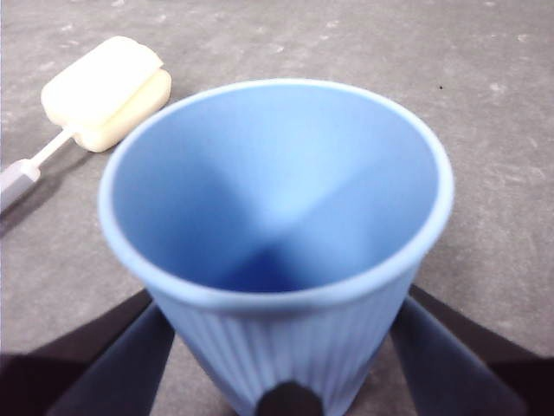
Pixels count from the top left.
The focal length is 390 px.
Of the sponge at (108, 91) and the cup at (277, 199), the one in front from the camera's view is the cup.
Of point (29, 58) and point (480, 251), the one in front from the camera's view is point (480, 251).
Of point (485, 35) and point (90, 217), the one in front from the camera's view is point (90, 217).
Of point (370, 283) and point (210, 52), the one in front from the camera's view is point (370, 283).
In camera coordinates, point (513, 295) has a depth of 18.0 centimeters.
